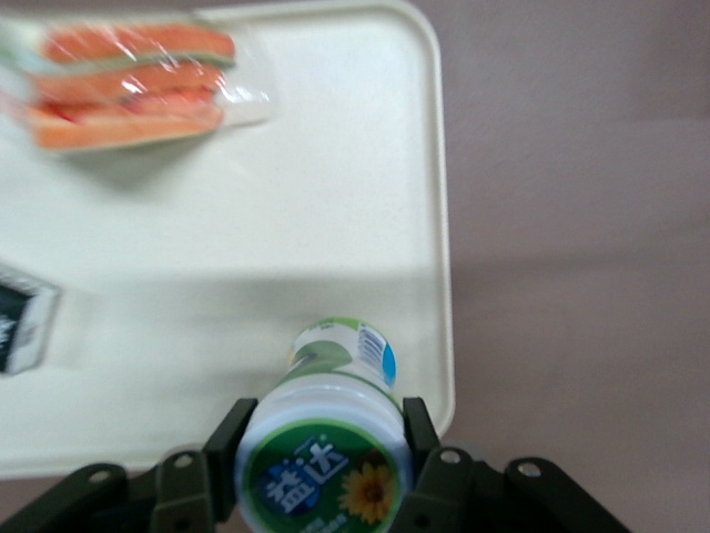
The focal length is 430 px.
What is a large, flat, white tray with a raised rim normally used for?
It is used for holding or carrying items such as food.
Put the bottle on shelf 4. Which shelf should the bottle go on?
Shelf 4
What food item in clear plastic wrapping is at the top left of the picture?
A sandwich
Measure how far the green gum at (324,443) and the surface at (80,402) are from each other. Answer in millimeters. Roughly is fine. Reply in plain English.
About 246 mm apart.
What's the distance between the tray at (277,221) and the surface at (85,208) (millimeters)? Roughly is fine. Reply in plain English.
120 mm or so.
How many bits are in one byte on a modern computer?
Eight
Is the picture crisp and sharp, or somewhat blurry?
Somewhat blurry
What's the camera depth reading for the green gum at (324,443) (millimeters)? Roughly is fine. Reply in plain English.
Its depth is about 118 mm.
